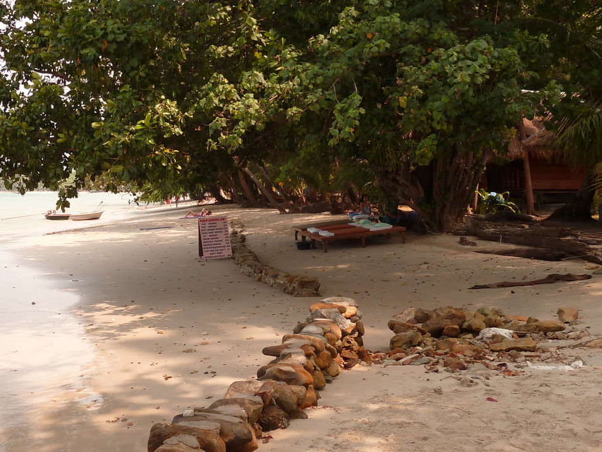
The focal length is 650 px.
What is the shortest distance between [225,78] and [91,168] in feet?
7.79

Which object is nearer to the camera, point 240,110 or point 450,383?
point 450,383

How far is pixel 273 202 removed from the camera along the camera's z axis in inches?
1177

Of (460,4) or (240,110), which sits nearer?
(240,110)

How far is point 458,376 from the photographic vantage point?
5.23 m

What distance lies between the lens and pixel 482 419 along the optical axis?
434 centimetres

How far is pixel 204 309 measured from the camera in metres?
9.23

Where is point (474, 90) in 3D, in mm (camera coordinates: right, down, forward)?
(2183, -1720, 8420)

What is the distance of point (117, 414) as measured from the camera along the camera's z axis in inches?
201

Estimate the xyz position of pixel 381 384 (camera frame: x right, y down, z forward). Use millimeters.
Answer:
(643, 1277, 5276)

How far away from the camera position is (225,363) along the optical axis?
20.8ft

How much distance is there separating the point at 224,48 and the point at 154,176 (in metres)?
2.23

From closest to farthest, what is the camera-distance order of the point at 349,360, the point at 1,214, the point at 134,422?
the point at 134,422 → the point at 349,360 → the point at 1,214

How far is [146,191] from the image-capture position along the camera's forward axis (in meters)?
23.6

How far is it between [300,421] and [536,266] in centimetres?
699

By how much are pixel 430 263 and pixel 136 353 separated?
20.2 feet

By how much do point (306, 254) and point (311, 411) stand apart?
9527 mm

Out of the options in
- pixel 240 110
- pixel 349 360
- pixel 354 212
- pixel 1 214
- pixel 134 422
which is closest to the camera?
pixel 134 422

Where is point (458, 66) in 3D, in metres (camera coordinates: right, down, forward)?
(1.82, -1.85, 7.71)

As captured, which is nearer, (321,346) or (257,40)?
(321,346)

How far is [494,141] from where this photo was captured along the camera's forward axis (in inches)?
348

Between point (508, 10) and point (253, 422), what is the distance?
30.8 ft

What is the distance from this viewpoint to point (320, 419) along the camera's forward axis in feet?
15.0
